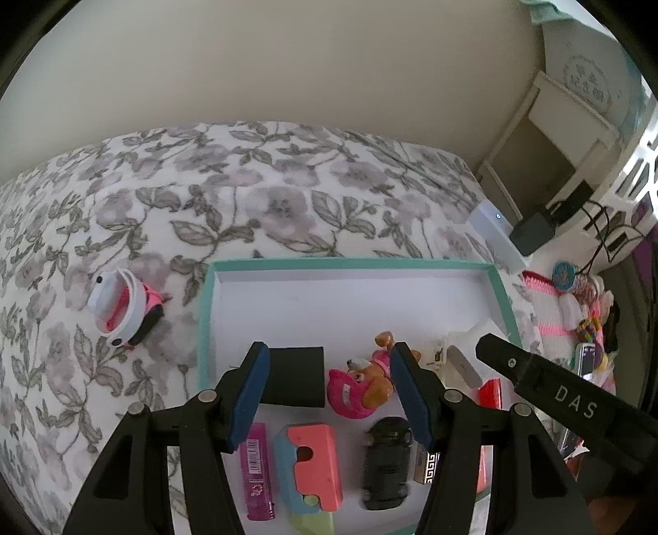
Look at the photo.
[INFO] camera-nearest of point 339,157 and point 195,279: Point 195,279
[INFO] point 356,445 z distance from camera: 16.3 cm
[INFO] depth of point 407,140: 42.1 cm
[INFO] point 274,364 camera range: 15.6 cm
